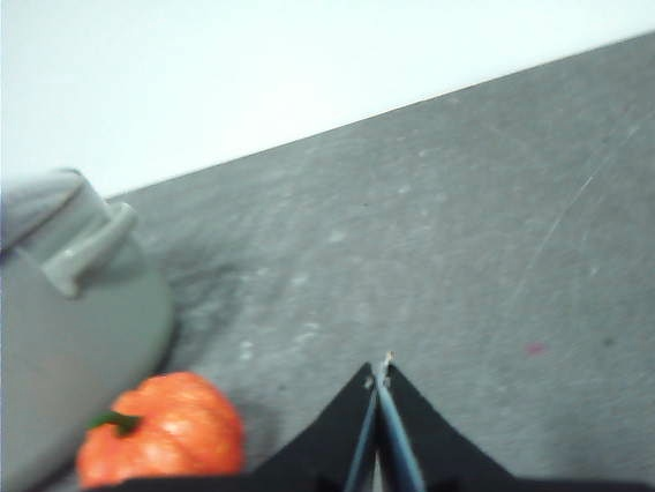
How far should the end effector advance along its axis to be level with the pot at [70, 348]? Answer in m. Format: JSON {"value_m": 0.161}
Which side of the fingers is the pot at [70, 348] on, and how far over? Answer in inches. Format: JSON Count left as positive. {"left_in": 7.2}
